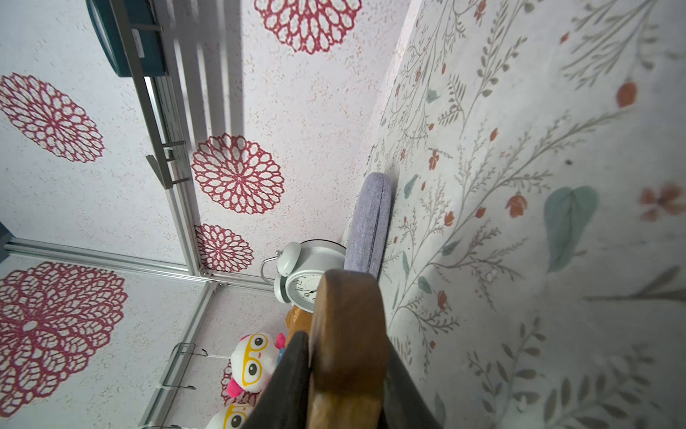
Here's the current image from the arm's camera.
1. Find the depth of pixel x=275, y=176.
558 millimeters
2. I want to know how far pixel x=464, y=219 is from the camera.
158 millimeters
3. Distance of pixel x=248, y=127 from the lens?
486 millimeters
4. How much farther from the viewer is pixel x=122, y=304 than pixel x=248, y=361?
95 millimeters
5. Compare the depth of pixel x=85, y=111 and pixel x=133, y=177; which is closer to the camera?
pixel x=85, y=111
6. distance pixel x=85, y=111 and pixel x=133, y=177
145 millimeters
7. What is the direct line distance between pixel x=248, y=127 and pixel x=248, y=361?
512 millimeters
